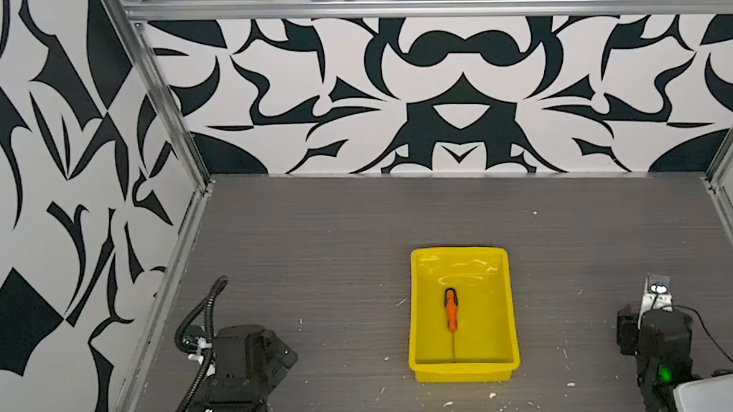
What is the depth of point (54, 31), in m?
0.807
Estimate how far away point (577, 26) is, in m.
1.011
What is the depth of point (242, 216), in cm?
121.4
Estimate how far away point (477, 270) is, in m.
1.062
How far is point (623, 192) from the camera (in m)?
1.260
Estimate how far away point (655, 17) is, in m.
0.990
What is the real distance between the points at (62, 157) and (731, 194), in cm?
133.0
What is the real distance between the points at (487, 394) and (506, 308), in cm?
14.8
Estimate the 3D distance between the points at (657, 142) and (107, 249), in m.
1.123
